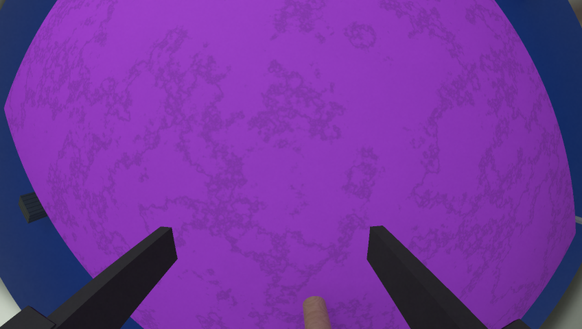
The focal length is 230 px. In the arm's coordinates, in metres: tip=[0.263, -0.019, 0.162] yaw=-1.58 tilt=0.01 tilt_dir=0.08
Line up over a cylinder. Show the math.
Cylinder: at (316, 313)
Where the gripper would land: (276, 197)
Error right in the picture ≈ 0.035 m
Error up in the picture ≈ -0.116 m
Picture right, in the arm's axes = (cos(yaw), sin(yaw)) = (cos(-1.58), sin(-1.58)) = (-0.009, -1.000)
Picture up, in the arm's axes = (-sin(yaw), cos(yaw)) = (1.000, -0.009)
Move = error right × picture right + error up × picture up = 0.035 × (-0.009, -1.000) + (-0.116) × (1.000, -0.009) = (-0.116, -0.034) m
Target = tip + move = (0.263, -0.019) + (-0.116, -0.034) = (0.147, -0.053) m
Distance to move = √((-0.116)² + (-0.034)²) = 0.121 m
Lined up already (within 0.02 m)? 0.121 ≥ 0.02, so no
